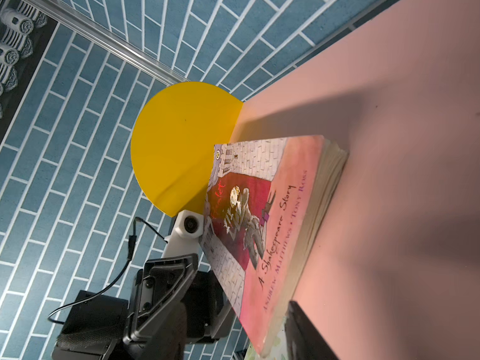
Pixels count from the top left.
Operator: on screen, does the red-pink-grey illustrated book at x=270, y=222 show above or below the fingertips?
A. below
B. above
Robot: B
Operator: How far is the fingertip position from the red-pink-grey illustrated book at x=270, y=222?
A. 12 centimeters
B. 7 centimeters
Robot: B
